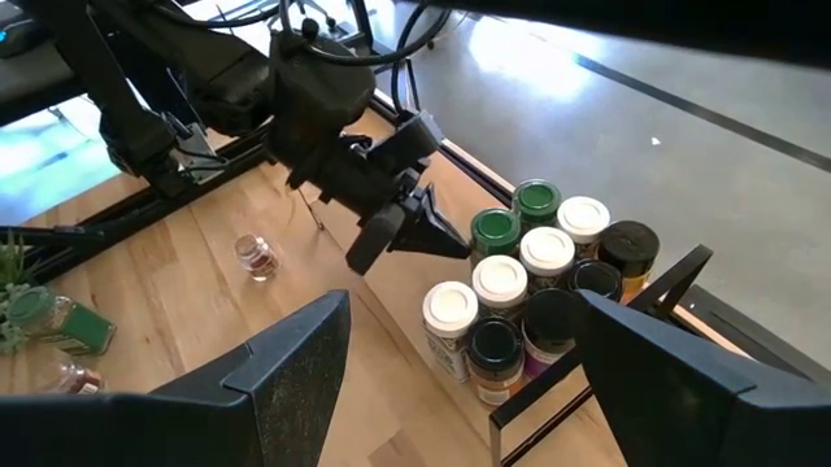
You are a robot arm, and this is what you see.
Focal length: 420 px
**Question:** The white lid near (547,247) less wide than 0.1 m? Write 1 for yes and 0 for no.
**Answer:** 1

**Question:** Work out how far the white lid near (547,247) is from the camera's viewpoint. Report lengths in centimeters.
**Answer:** 35.7 cm

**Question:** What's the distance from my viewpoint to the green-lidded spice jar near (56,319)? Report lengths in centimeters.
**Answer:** 48.5 cm

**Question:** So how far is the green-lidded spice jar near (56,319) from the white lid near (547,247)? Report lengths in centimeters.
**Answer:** 55.5 cm

